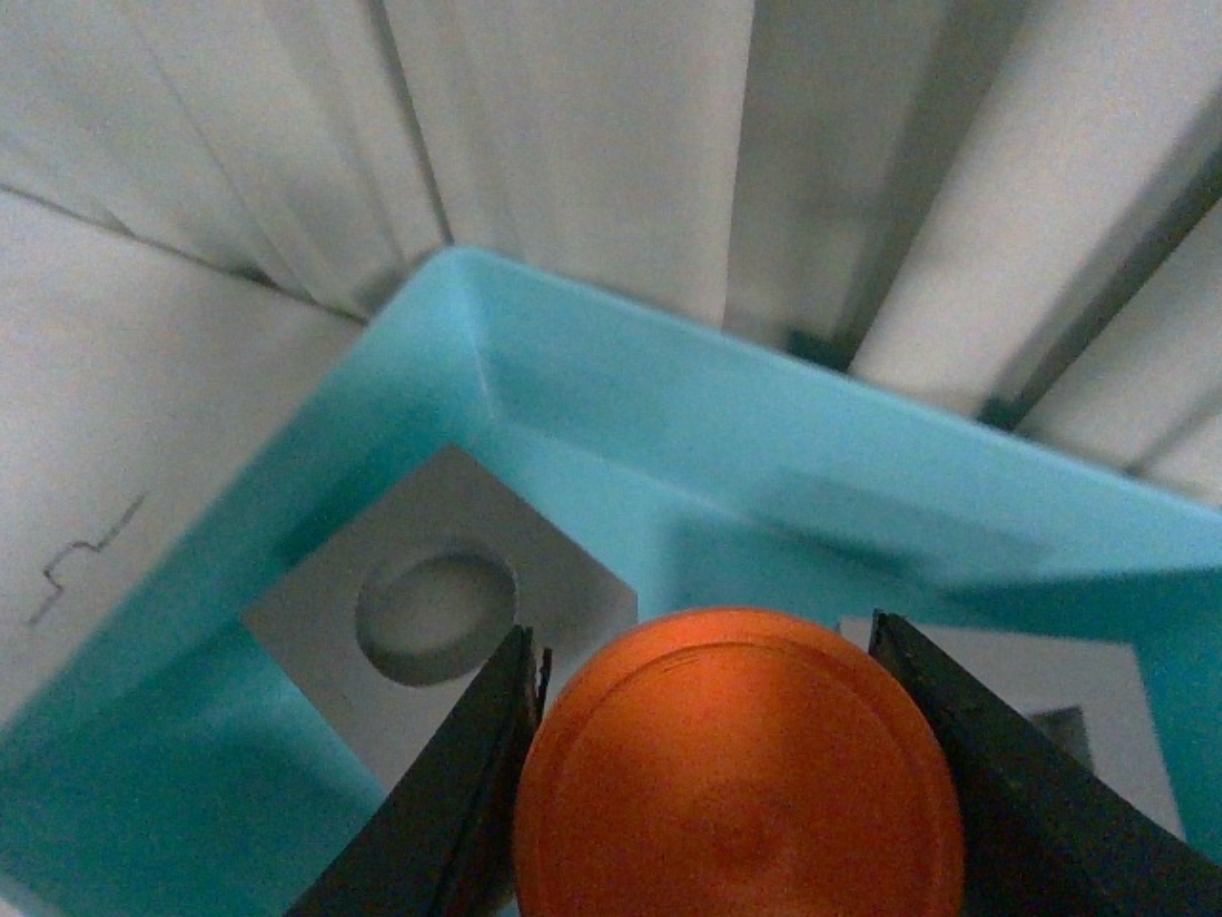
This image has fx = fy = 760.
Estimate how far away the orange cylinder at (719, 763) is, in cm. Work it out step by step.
Real span ≈ 4.2 cm
Edge pixels: (526, 763), (946, 763)
Apparent span = 946 - 526 = 420 px
Depth = focal length × real span / apparent span = 760 × 4.2 / 420 = 7.6 cm
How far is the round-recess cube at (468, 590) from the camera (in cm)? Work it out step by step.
Real span ≈ 8.6 cm
Edge pixels: (323, 715), (548, 523)
Apparent span = √((548 - 323)² + (715 - 523)²) = 296 px
Depth = focal length × real span / apparent span = 760 × 8.6 / 296 = 22.1 cm
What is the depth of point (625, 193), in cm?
23.9
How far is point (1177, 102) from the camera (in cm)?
15.9
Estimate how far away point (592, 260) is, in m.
0.272
